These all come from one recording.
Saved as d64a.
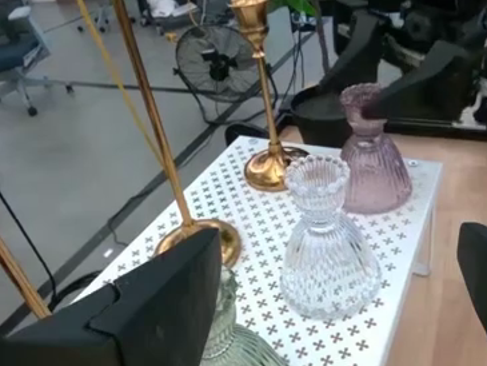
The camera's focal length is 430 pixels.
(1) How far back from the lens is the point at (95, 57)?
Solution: 411.0 cm
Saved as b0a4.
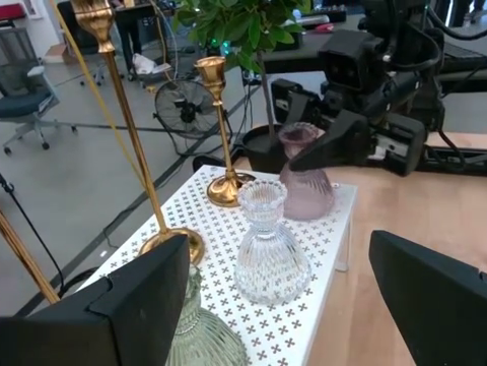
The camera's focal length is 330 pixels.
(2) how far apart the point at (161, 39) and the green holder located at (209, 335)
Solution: 459.7 cm
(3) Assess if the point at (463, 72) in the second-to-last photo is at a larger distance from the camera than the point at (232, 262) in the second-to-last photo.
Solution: no
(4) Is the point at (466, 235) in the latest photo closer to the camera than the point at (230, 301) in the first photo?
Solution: no
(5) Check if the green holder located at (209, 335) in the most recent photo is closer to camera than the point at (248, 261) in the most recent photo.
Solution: yes
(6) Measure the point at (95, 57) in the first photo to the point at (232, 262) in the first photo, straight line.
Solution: 419.4 cm
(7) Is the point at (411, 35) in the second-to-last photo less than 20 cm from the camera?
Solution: no
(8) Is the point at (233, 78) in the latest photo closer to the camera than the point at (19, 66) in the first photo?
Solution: no
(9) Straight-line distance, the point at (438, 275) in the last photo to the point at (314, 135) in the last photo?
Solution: 26.0 cm
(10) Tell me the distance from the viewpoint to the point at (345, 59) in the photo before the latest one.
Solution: 32.4 cm
